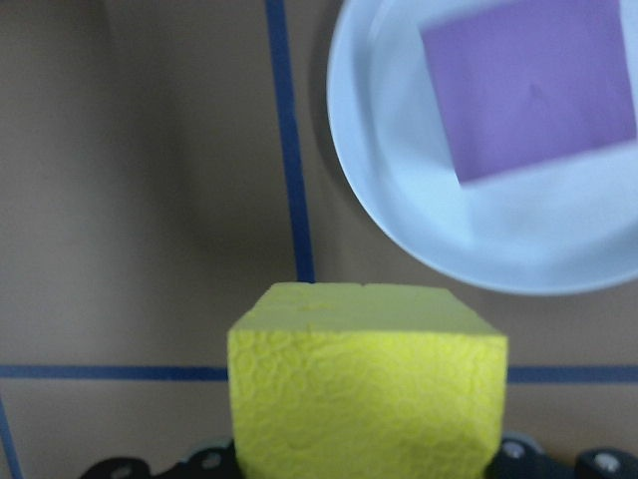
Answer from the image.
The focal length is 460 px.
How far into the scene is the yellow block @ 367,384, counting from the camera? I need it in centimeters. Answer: roughly 10.4 cm
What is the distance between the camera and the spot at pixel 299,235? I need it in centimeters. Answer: roughly 25.0 cm
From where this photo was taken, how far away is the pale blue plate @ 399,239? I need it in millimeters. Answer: roughly 224 mm
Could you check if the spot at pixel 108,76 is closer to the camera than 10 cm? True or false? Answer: false
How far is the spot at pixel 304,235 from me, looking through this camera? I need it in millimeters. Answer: roughly 249 mm
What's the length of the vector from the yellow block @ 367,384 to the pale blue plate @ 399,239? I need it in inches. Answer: roughly 5.0 in
